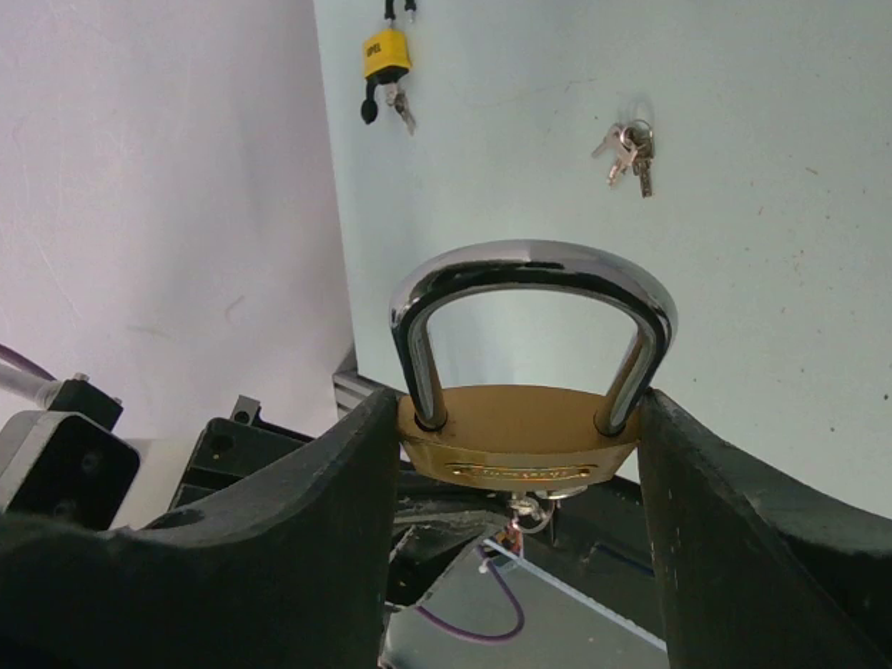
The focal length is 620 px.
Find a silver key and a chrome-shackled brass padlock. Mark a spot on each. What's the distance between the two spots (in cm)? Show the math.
Silver key: at (613, 140), depth ≈ 43.4 cm
Chrome-shackled brass padlock: at (495, 436), depth ≈ 14.4 cm
Difference in the image plane ≈ 17.3 cm
Depth difference = 43.4 − 14.4 = 29.0 cm
Straight-line distance = √(difference in the image plane² + depth difference²) = √(17.3² + 29.0²) = 33.8 cm
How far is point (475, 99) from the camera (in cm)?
53.0
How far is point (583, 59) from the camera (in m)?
0.441
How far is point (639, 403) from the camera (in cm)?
13.7
